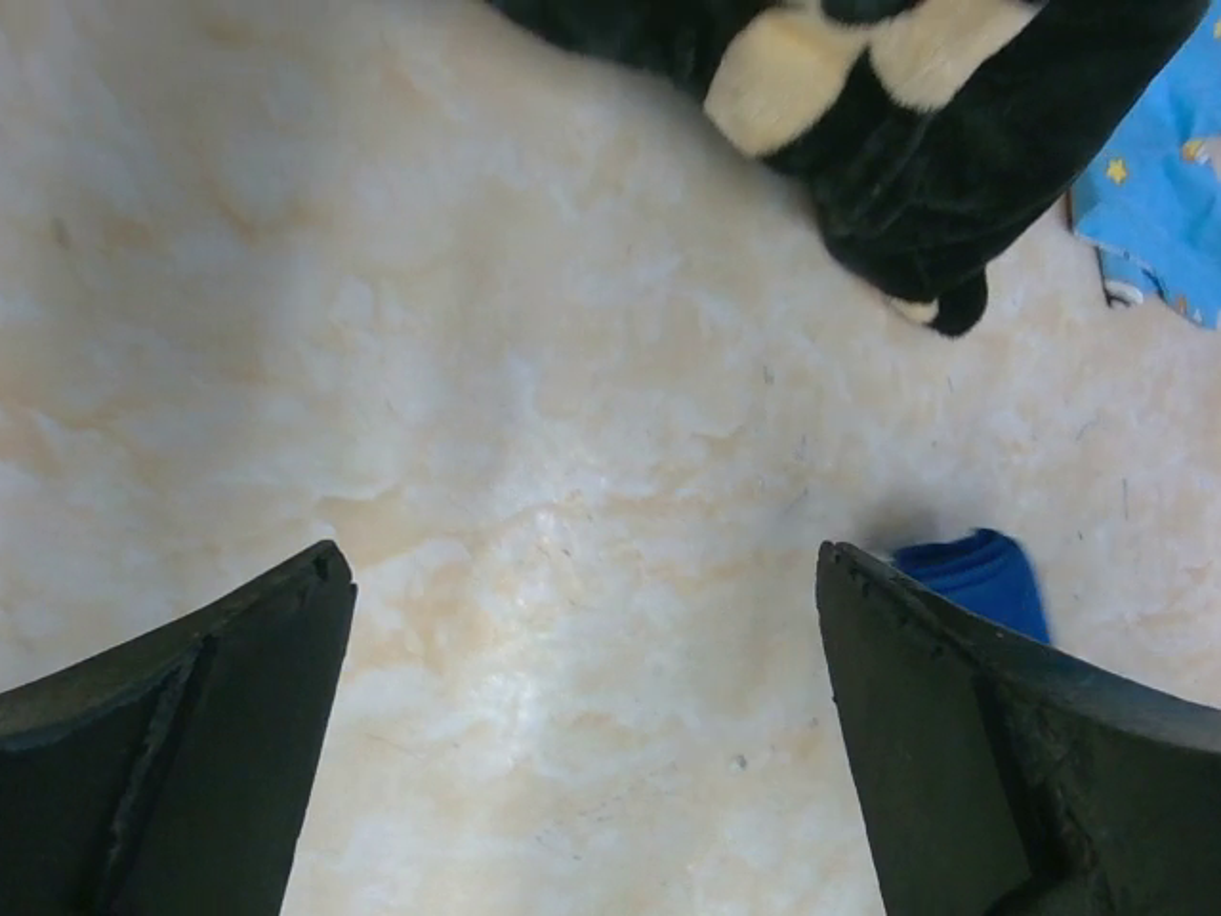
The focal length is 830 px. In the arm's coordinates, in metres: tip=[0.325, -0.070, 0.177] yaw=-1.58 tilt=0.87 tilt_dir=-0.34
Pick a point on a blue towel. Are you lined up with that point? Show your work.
Blue towel: pixel (1160, 218)
Spot straight below the gripper: (419, 483)
Gap right in the image ≈ 0.383 m
Gap up in the image ≈ 0.128 m
Image right, in the arm's axes = (cos(yaw), sin(yaw)) = (cos(-1.58), sin(-1.58)) = (-0.009, -1.000)
Image up, in the arm's axes = (-sin(yaw), cos(yaw)) = (1.000, -0.009)
Move = gap right · image right + gap up · image up = 0.383 · (-0.009, -1.000) + 0.128 · (1.000, -0.009) = (0.125, -0.384) m
Target = tip + move = (0.325, -0.070) + (0.125, -0.384) = (0.450, -0.454) m
Length of the move = √(0.125² + (-0.384)²) = 0.404 m
Lined up (within 0.02 m)? 0.404 ≥ 0.02, so no
